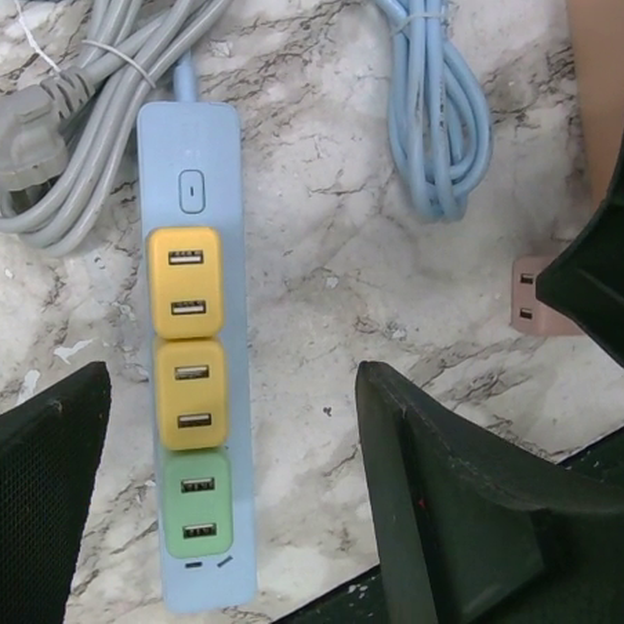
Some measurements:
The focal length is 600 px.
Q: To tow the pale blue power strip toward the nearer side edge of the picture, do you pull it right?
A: no
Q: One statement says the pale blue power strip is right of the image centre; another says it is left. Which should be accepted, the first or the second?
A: the second
